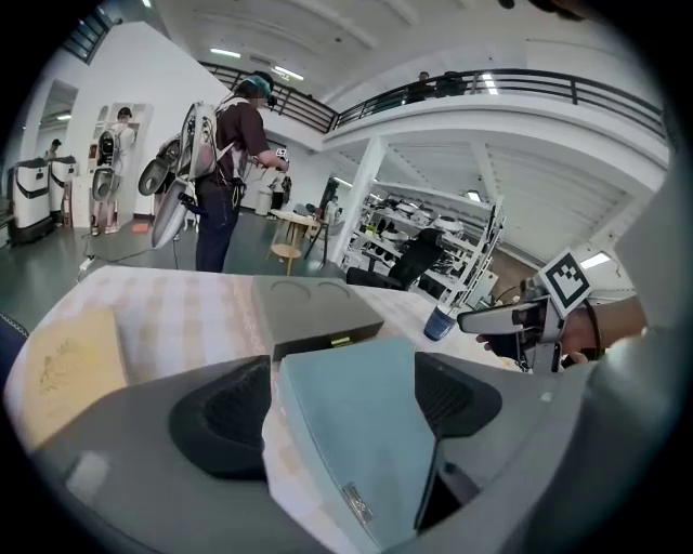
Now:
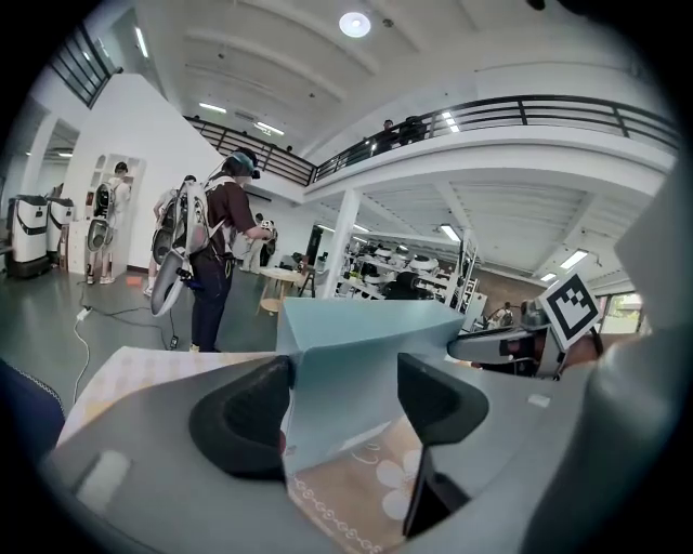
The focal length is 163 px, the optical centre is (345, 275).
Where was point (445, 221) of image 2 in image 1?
[473, 187]
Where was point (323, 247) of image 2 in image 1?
[338, 200]
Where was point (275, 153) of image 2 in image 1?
[294, 96]
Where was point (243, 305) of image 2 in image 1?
[251, 251]
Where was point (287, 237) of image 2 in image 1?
[301, 187]
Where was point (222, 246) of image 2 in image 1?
[230, 171]
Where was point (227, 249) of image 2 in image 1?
[236, 174]
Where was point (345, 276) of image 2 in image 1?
[362, 229]
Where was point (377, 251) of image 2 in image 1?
[399, 205]
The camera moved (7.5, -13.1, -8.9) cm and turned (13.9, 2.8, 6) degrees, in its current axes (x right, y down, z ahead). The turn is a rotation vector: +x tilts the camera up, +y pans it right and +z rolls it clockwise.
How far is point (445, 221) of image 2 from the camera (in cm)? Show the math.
Same point in image 1: (473, 187)
Lens distortion: too large to triangulate
Depth by eye ≈ 346.6 cm
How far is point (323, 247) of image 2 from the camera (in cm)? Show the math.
Same point in image 1: (338, 200)
Lens distortion: small
With the camera's turn undone = (338, 200) rotated by (-13.9, -2.8, -6) degrees = (326, 245)
Disparity in x = 326 - 323 = 3 px, too small to triangulate
Depth by eye ≈ 695.1 cm
